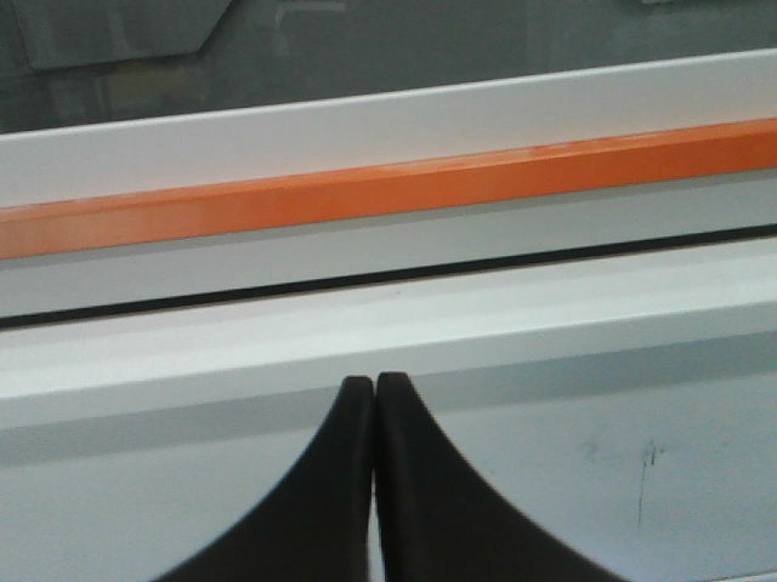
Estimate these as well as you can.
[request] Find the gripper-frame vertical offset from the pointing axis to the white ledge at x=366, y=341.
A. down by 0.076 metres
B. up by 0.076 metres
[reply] A.
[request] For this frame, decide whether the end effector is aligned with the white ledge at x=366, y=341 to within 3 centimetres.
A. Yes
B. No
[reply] B.
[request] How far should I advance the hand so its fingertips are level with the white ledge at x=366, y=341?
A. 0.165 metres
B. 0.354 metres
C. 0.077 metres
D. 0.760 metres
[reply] A.
